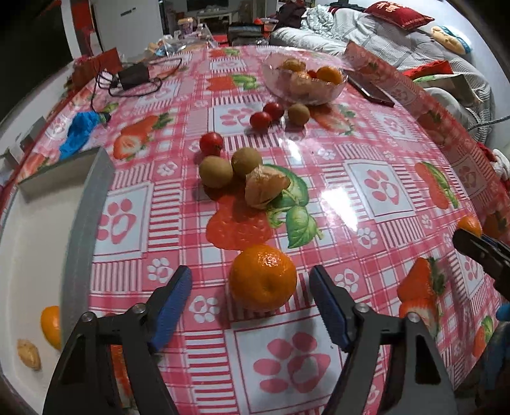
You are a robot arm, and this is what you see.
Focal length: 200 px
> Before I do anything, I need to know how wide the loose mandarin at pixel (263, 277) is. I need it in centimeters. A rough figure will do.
Something like 4 centimeters.
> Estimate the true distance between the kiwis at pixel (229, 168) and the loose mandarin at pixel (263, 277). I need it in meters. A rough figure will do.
About 0.09 meters apart.
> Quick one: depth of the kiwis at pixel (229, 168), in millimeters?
Roughly 142 millimeters.
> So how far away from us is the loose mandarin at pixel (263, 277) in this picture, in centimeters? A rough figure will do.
Estimated at 9 centimeters.
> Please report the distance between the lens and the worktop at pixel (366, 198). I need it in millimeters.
I'd estimate 154 millimeters.
